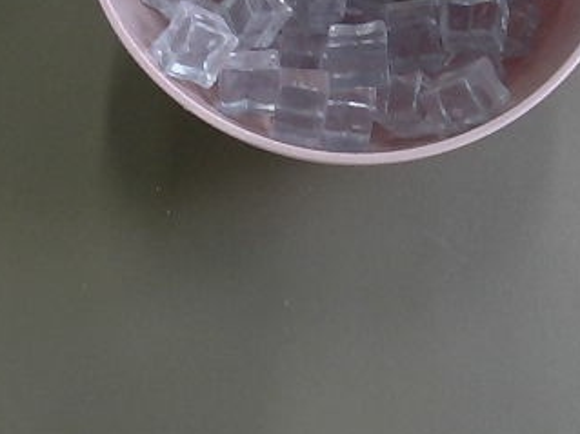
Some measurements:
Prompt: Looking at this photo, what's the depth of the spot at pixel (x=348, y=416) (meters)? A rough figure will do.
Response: Around 0.37 m

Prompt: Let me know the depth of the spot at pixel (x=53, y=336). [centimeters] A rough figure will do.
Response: Around 37 cm

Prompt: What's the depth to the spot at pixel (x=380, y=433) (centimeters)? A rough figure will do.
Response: Around 36 cm

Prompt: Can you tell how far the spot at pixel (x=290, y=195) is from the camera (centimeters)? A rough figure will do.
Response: Around 38 cm

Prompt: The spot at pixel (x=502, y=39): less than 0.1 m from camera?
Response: Nope

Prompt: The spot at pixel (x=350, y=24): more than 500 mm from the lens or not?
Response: Nope

